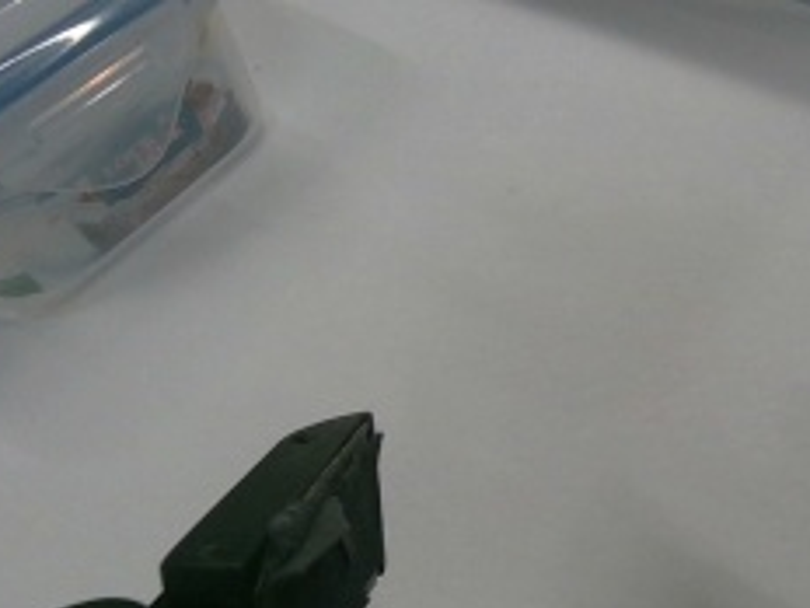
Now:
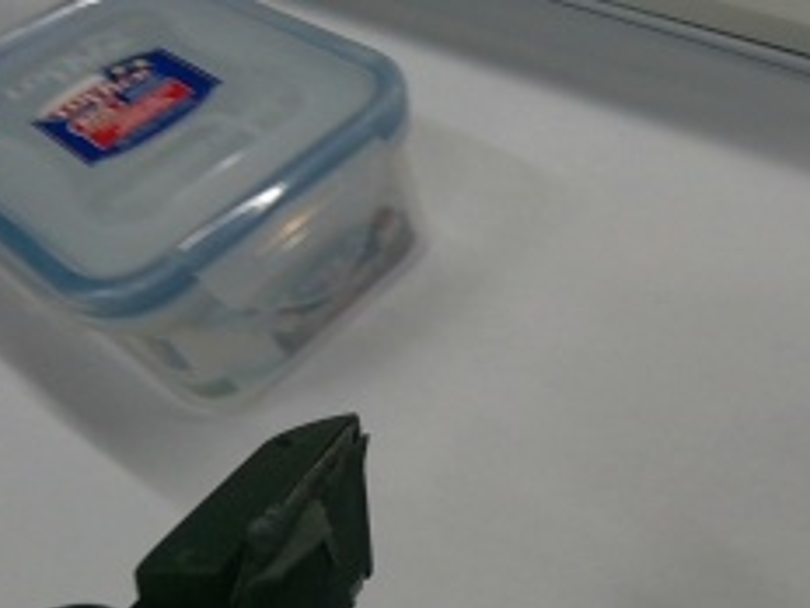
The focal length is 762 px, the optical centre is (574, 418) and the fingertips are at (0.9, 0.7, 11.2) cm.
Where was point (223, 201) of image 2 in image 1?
out of view
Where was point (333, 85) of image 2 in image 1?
out of view
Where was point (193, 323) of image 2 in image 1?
out of view
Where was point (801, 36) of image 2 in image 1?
out of view
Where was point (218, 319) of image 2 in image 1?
out of view
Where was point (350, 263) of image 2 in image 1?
[165, 145]
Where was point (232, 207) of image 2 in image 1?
out of view
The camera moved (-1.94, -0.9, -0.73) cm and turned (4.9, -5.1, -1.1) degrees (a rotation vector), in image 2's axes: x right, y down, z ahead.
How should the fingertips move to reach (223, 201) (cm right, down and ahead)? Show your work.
Match in image 1: out of view, so can't triangulate
Depth ≈ 15.7 cm
Right of the camera = (x - centre x) · depth / focal length = (223 - 574) · 15.7 / 762 = -7.2 cm
Down from the camera = (y - centre y) · depth / focal length = (201 - 418) · 15.7 / 762 = -4.5 cm
Offset = (right, down, depth) - fingertips = (-7.2, -4.5, 15.7) - (0.9, 0.7, 11.2) = (-8.1, -5.2, 4.5) cm
Between the fingers? no
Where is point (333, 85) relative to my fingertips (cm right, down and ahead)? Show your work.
Match in image 1: out of view, so can't triangulate
Depth ≈ 17.5 cm
Right of the camera = (x - centre x) · depth / focal length = (333 - 574) · 17.5 / 762 = -5.5 cm
Down from the camera = (y - centre y) · depth / focal length = (85 - 418) · 17.5 / 762 = -7.6 cm
Offset = (right, down, depth) - fingertips = (-5.5, -7.6, 17.5) - (0.9, 0.7, 11.2) = (-6.4, -8.3, 6.3) cm
Between the fingers? no
